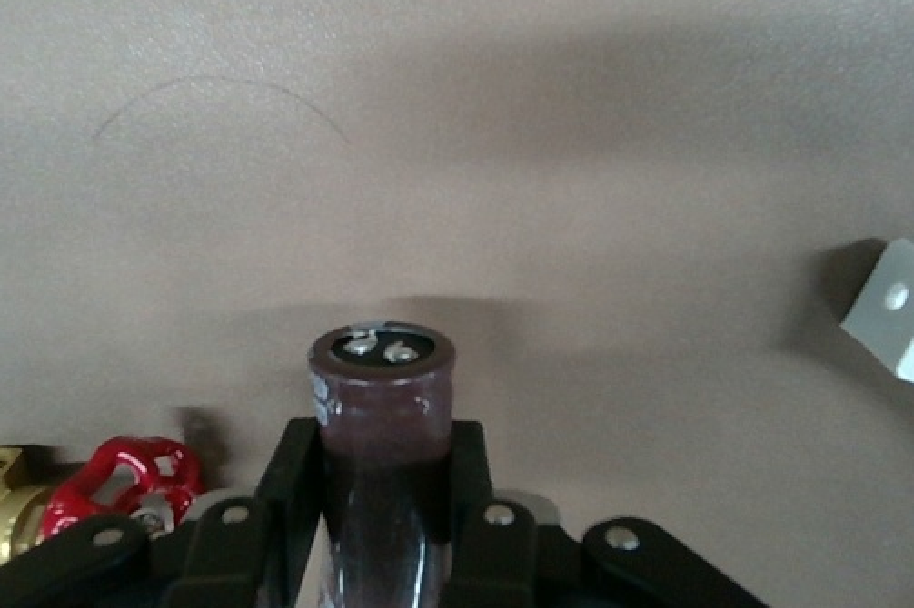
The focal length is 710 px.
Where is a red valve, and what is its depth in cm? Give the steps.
Pixel: (164, 467)
Edges: (56, 490), (199, 475)
Apparent size = √((199 - 56)² + (490 - 475)²) = 144 px
True size ≈ 3.5 cm
Depth = focal length · true size / apparent size = 710 · 3.5 / 144 = 17.3 cm
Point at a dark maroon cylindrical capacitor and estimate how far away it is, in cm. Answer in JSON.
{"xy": [382, 376], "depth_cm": 13.2}
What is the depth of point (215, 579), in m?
0.095
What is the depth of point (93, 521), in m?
0.111
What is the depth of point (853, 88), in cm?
15.9
